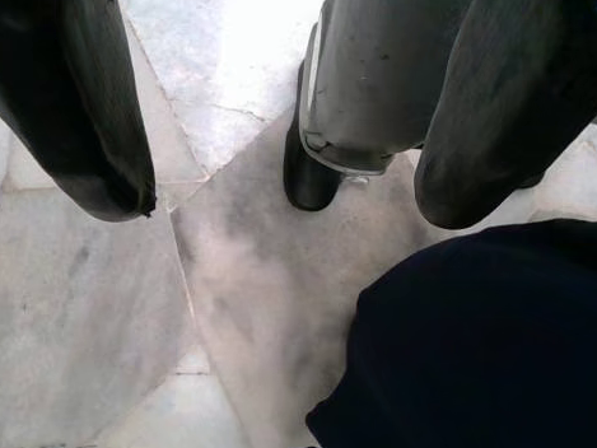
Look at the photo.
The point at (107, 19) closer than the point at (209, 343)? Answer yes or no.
yes

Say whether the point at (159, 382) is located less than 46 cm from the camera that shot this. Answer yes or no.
no

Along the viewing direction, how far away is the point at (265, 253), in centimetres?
62.2 cm

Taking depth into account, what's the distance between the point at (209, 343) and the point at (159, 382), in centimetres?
7.7 cm

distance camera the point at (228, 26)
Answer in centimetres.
62.4 cm

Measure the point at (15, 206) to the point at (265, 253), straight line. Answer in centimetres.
30.3 cm

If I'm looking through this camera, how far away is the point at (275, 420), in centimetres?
61.6 cm

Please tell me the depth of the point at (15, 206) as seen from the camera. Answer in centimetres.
59.1 cm

